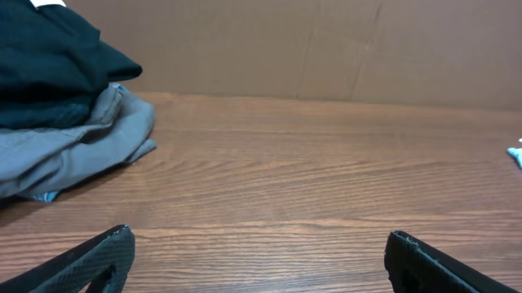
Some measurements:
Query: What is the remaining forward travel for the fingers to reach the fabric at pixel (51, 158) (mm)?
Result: The fabric at pixel (51, 158): 172 millimetres.
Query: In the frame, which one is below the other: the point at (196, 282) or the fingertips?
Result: In the frame, the point at (196, 282) is below the fingertips.
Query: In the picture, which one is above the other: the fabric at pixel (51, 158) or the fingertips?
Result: The fabric at pixel (51, 158) appears above the fingertips in the picture.
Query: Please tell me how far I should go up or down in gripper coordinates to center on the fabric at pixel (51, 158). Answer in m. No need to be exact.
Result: It's 0.06 metres down in the gripper's frame.
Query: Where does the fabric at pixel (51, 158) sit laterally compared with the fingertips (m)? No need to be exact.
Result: Probably 0.22 metres left.
